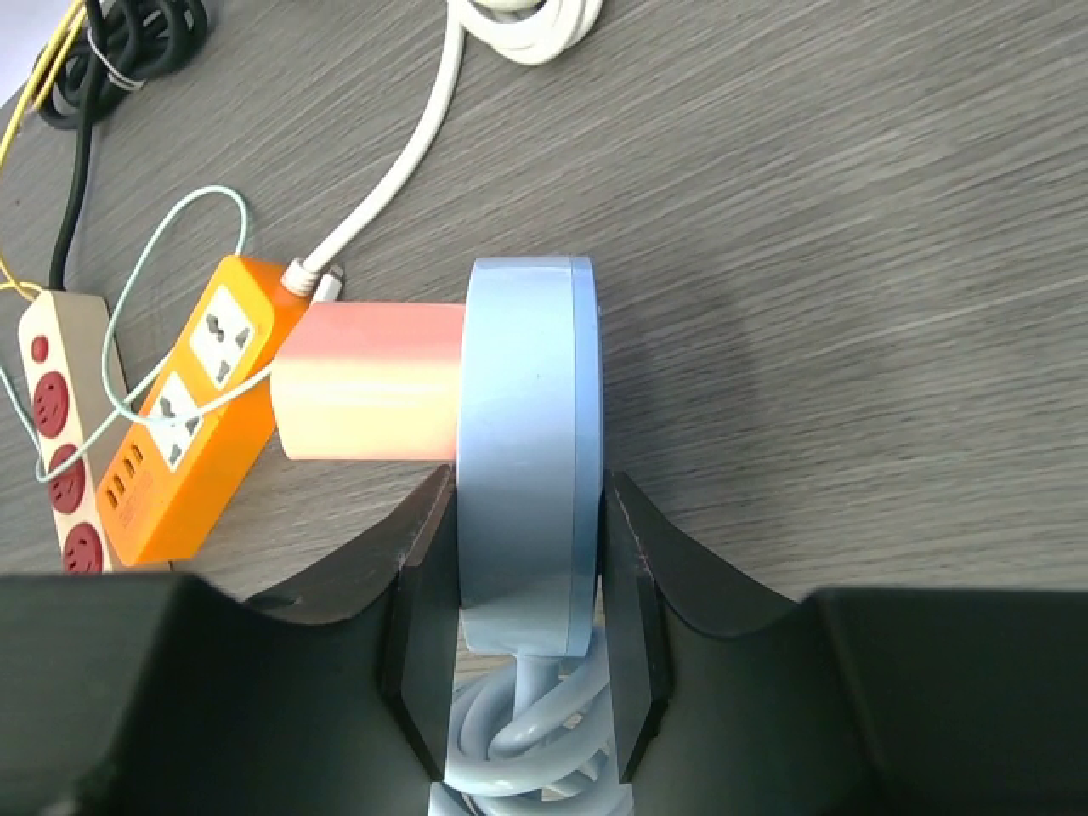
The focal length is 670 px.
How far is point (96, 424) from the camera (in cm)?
35.1
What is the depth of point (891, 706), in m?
0.033
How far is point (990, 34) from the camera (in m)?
0.169
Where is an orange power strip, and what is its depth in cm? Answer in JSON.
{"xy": [172, 480], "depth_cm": 29.6}
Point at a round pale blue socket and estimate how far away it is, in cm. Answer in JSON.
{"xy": [531, 429], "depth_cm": 12.6}
